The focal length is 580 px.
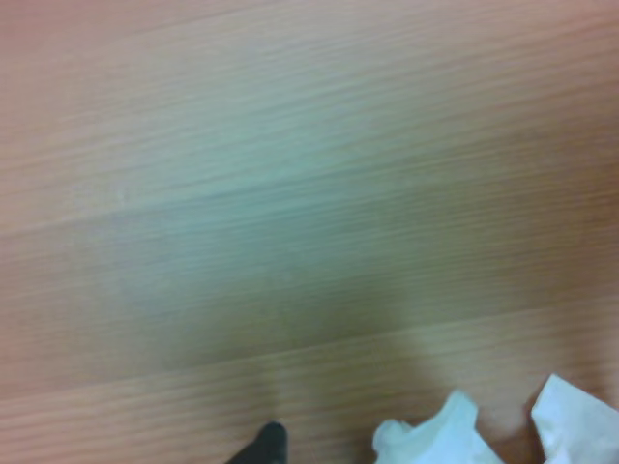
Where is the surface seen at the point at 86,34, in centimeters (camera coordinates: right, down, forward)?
(-6.6, -5.8, 16.8)

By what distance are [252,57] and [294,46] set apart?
0.01m

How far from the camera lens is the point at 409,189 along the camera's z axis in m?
0.16

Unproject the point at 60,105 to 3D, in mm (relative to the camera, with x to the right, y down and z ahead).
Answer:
(-73, -37, 166)

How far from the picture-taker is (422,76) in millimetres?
160

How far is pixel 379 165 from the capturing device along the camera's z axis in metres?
0.16

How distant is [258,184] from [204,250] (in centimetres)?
2.3

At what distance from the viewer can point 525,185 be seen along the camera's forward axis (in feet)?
0.50

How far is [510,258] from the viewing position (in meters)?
0.15

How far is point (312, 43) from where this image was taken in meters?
0.16

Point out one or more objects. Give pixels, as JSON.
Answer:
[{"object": "tissue", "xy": [435, 440]}]

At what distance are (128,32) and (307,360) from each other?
0.11 m

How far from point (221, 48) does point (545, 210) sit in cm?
9.9

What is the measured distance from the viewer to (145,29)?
167 millimetres

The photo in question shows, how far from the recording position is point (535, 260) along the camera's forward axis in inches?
5.94
